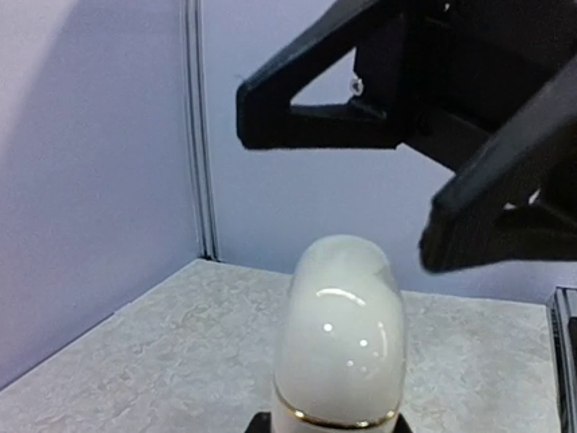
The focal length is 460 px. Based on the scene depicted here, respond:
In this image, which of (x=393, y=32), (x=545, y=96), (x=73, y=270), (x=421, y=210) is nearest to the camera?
(x=545, y=96)

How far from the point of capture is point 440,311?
0.713 m

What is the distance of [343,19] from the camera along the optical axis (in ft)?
0.369

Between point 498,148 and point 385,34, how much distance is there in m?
0.075

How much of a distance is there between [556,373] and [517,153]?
0.591 metres

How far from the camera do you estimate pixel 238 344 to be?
0.666 metres

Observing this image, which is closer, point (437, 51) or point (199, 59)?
point (437, 51)

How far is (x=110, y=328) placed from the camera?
0.711 meters

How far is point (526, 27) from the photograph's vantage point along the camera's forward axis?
0.111m

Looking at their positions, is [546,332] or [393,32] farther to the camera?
[546,332]

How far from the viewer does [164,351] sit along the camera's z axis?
65.1cm

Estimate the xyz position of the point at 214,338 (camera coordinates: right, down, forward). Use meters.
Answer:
(-0.115, 0.187, 0.684)

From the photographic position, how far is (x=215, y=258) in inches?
41.22

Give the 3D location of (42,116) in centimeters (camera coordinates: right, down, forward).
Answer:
(-37.0, -14.4, 60.8)

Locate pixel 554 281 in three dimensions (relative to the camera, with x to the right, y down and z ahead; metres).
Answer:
(0.484, 0.125, 0.734)

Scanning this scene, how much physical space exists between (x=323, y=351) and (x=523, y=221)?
0.065 meters

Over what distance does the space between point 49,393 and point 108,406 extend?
0.325ft

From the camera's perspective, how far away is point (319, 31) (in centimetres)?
11.1

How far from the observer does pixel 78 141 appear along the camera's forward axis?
679 mm

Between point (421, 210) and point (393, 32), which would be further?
point (421, 210)

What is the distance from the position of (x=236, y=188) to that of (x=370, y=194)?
0.971ft

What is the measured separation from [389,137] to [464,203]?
0.270ft

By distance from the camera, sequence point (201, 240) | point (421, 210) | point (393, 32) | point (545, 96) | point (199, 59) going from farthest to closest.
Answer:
point (201, 240)
point (199, 59)
point (421, 210)
point (393, 32)
point (545, 96)
